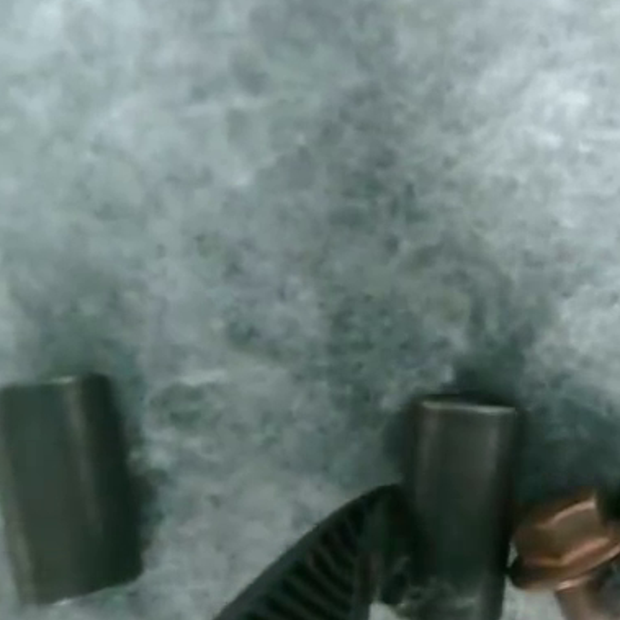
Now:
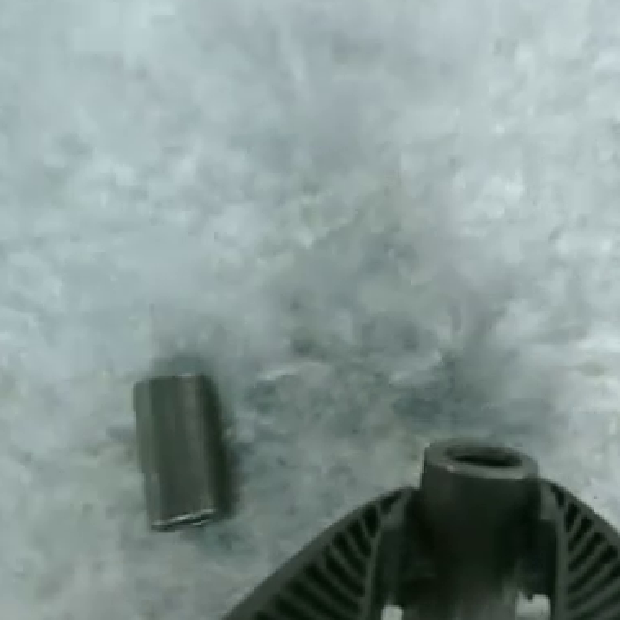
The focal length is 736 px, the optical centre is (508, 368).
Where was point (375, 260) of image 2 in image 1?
[355, 206]
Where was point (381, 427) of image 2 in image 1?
[366, 467]
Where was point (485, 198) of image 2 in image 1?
[528, 114]
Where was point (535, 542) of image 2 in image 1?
on the gripper
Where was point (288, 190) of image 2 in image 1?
[219, 77]
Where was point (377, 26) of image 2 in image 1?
out of view
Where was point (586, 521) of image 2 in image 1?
on the gripper
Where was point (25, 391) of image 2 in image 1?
out of view
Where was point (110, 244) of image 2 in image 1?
out of view
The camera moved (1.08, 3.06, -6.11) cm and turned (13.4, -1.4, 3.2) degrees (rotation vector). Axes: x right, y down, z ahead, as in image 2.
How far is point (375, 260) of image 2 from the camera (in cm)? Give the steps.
In image 1: (355, 206)
Lens distortion: small
With the camera's turn undone = (355, 206) rotated by (-13.4, 1.4, -3.2) degrees = (373, 389)
Disparity in y = 389 - 260 = 129 px
Pixels from centre = 389 - 368 = 21 px
Depth = (focal length × move down - pixels from centre × move ahead) / disparity = (736 × 3.06 - 21 × (-6.11)) / 129 = (2252.16 - (-128.31)) / 129 = 2380.47 / 129 = 18.5 cm
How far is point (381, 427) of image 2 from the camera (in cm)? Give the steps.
In image 1: (366, 467)
Lens distortion: small
With the camera's turn undone = (366, 467) rotated by (-13.4, 1.4, -3.2) degrees = (387, 658)
Disparity in y = 658 - 427 = 231 px
Pixels from centre = 658 - 368 = 290 px
Depth = (focal length × move down - pixels from centre × move ahead) / disparity = (736 × 3.06 - 290 × (-6.11)) / 231 = (2252.16 - (-1771.9)) / 231 = 4024.06 / 231 = 17.4 cm
